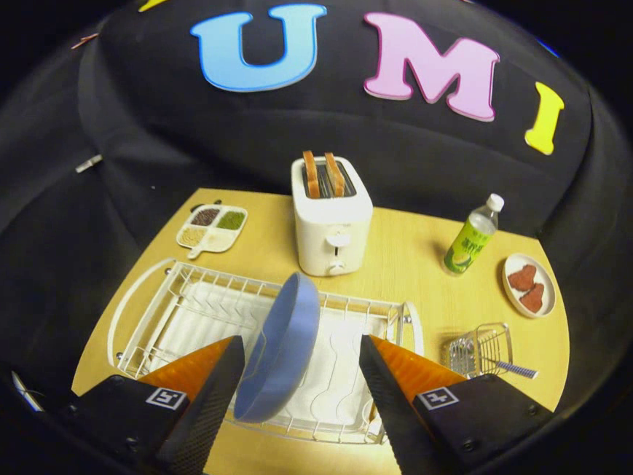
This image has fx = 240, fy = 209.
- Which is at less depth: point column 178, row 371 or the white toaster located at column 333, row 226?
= point column 178, row 371
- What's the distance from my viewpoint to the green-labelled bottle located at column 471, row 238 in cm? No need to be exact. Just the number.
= 37
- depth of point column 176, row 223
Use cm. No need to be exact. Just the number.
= 54
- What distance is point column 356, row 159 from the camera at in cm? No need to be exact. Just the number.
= 57
